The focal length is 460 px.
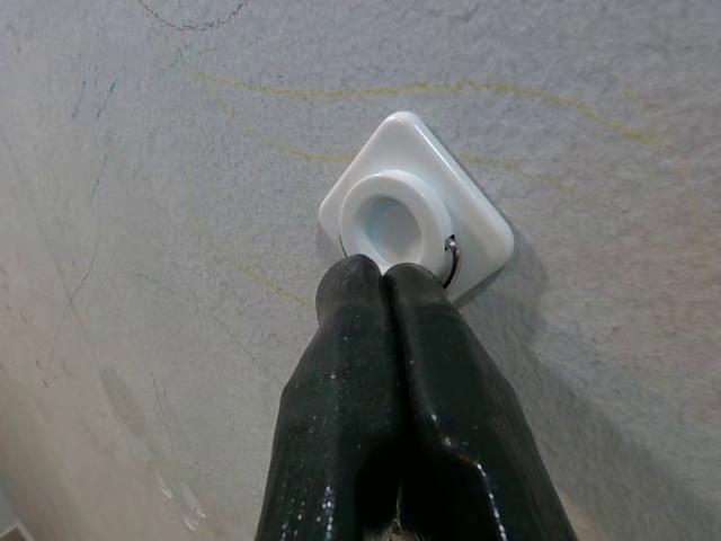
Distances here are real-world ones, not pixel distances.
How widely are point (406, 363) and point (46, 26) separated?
9.66 inches

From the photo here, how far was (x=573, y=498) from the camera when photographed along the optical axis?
0.117 m

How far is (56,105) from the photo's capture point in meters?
0.234

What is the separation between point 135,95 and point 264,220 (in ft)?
0.271

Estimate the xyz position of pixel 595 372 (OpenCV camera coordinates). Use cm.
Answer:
(5.2, 2.4, 10.3)

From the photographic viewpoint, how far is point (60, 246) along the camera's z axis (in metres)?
0.306

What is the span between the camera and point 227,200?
0.168 meters

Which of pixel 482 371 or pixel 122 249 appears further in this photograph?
pixel 122 249

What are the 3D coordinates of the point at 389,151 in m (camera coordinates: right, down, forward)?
(0.006, -0.028, 0.113)

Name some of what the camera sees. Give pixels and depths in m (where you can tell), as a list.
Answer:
- white square hook (412, 222): 0.112 m
- thin metal key ring (456, 255)

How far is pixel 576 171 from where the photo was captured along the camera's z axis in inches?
3.58

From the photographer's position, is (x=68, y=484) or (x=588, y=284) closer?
(x=588, y=284)

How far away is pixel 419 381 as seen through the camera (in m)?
0.064

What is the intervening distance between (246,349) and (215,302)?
2.4 cm

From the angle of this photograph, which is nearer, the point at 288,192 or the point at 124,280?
the point at 288,192

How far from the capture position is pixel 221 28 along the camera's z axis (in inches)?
5.59

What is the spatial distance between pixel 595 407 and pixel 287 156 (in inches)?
4.20

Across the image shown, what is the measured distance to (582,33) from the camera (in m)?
0.083
